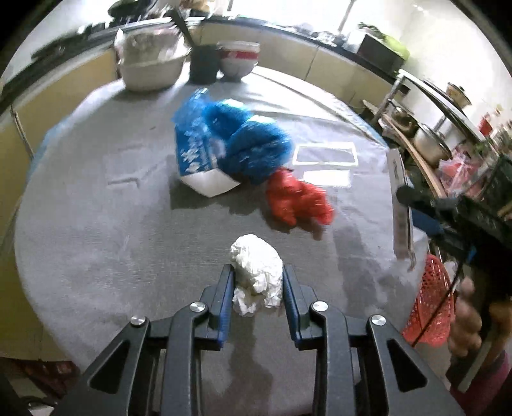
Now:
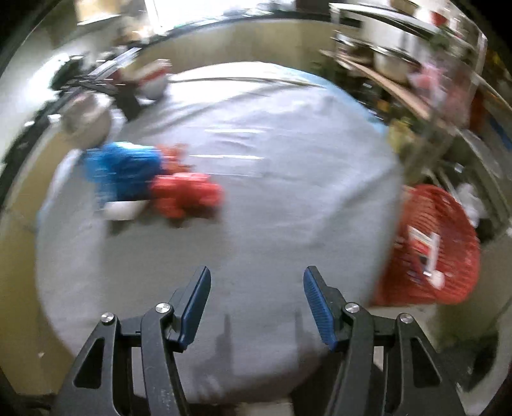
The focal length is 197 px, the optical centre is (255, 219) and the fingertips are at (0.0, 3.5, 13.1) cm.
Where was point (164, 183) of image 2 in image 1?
[288, 182]
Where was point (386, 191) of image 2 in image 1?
[420, 253]
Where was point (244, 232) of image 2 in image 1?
[340, 257]
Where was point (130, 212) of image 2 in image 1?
[214, 189]
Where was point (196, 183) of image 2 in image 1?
[319, 196]
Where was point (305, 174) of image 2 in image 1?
[378, 221]
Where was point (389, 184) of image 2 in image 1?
[423, 248]
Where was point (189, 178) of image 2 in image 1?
[314, 189]
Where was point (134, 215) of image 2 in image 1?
[216, 193]
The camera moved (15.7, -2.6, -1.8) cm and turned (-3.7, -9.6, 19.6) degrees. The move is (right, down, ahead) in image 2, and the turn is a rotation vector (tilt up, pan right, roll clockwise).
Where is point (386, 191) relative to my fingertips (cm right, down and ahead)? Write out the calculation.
In image 1: (420, 253)
Lens distortion: too large to triangulate
Estimated depth ~ 21.7 cm
Right of the camera ~ 17.3 cm
Down from the camera ~ -3.7 cm
From the fingertips = (right, down, depth) - fingertips = (17.3, -3.7, 21.7) - (0.0, 3.5, 13.1) = (17.3, -7.2, 8.6) cm
Would closing now pinch that exact spot? no
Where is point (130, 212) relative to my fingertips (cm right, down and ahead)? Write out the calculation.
In image 1: (214, 189)
Lens distortion: too large to triangulate
Estimated depth ~ 23.9 cm
Right of the camera ~ -17.7 cm
Down from the camera ~ -0.9 cm
From the fingertips = (right, down, depth) - fingertips = (-17.7, -0.9, 23.9) - (0.0, 3.5, 13.1) = (-17.7, -4.4, 10.8) cm
Would closing now pinch that exact spot? no
